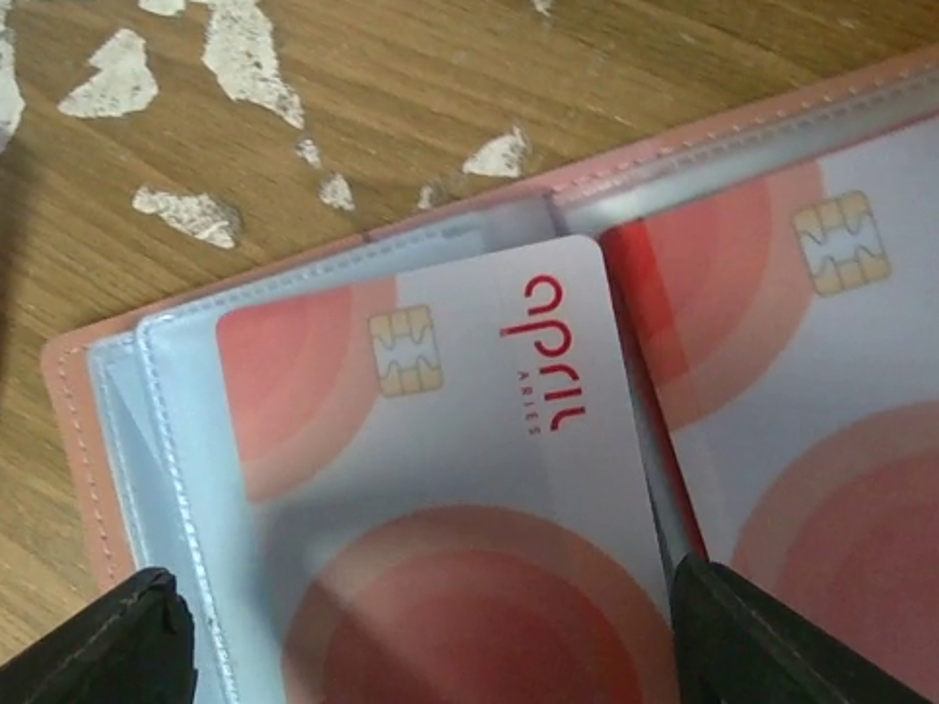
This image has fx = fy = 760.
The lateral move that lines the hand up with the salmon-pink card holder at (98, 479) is 5.6 cm to the left.
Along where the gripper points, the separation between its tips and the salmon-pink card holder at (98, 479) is 3.3 cm.
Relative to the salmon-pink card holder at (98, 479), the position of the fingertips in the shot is lower.
